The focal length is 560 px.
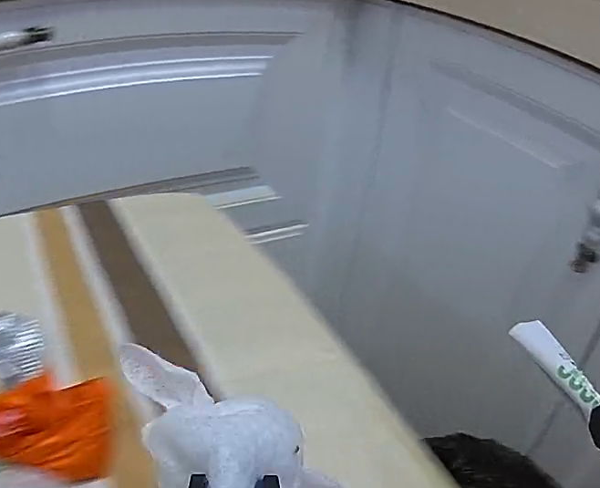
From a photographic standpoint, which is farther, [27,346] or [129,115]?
[129,115]

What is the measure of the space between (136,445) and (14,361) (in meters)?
0.074

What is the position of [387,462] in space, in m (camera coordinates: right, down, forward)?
(0.040, 0.094, 0.231)

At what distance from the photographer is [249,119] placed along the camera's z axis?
2.083 ft

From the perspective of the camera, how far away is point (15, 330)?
25.1 centimetres

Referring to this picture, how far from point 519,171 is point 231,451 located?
1.565ft

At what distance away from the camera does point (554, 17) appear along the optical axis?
0.420 m

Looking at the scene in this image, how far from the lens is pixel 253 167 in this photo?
0.674 meters

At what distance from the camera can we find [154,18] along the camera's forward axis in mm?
506

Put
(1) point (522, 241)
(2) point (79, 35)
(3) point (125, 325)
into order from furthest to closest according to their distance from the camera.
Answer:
(1) point (522, 241) > (2) point (79, 35) > (3) point (125, 325)

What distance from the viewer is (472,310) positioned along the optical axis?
1.963ft

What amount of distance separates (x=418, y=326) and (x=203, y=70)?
38.8cm

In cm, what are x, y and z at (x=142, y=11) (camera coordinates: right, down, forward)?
(-14.2, -22.9, 49.5)

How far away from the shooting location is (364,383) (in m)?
0.276

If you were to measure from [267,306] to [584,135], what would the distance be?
33.0cm

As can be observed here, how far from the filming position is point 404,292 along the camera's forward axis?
689 millimetres

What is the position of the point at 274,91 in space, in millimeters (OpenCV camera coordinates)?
(-26, -177, 636)

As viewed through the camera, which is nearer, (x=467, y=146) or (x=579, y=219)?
(x=579, y=219)

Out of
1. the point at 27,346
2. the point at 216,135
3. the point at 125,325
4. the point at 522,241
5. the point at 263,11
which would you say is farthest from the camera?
the point at 216,135

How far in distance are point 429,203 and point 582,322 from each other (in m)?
0.219

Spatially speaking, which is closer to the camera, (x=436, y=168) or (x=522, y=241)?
(x=522, y=241)

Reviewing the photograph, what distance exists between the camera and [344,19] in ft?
2.106

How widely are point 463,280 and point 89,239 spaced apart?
15.85 inches
